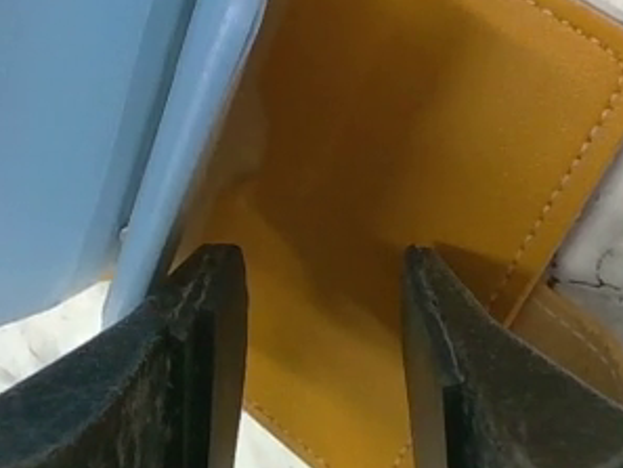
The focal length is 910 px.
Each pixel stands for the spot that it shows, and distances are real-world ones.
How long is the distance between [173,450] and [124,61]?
5.8 cm

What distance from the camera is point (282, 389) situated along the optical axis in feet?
0.60

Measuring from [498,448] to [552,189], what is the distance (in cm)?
7.2

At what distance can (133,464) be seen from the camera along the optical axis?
8.0cm

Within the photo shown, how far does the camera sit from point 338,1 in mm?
146

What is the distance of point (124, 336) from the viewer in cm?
10.5

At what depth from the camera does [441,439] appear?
90 mm

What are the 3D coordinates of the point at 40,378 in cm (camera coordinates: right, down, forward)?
(-2.7, 1.4, 9.5)

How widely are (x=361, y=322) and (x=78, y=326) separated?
91mm

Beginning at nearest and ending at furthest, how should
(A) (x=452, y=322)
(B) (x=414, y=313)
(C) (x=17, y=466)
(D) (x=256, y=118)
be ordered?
(C) (x=17, y=466), (A) (x=452, y=322), (B) (x=414, y=313), (D) (x=256, y=118)

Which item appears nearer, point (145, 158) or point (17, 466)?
point (17, 466)

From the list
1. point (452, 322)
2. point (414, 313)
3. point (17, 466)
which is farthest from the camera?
point (414, 313)

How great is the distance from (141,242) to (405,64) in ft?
0.16

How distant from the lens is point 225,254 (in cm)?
14.0

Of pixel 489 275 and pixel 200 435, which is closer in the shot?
pixel 200 435

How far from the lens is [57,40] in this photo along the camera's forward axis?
0.409 ft

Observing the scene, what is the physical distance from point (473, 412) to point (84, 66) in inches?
2.99

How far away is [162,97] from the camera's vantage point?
0.438 feet

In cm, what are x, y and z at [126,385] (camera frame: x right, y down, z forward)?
(-1.8, 1.4, 9.0)

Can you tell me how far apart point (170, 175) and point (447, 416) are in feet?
0.19

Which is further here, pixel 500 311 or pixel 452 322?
pixel 500 311

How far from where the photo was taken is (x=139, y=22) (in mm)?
126

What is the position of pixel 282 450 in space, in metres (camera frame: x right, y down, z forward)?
(-0.006, 0.044, 0.194)
